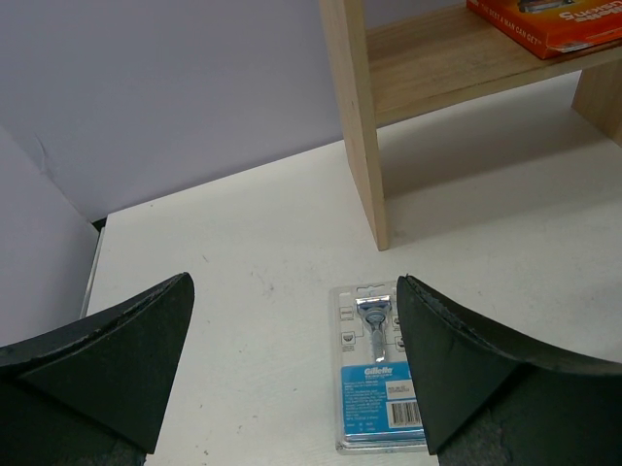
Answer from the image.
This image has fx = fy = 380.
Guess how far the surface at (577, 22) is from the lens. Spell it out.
Thirty-five centimetres.
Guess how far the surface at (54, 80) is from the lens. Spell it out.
Fifty-four centimetres.
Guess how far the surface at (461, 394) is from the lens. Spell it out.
Nine centimetres.
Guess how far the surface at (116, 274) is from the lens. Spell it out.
Sixty-one centimetres.
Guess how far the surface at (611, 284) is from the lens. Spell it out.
Forty-two centimetres.
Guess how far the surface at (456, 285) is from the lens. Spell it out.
Forty-seven centimetres.
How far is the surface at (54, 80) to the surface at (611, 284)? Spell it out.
Seventy-six centimetres.
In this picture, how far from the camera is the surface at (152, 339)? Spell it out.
Eleven centimetres.
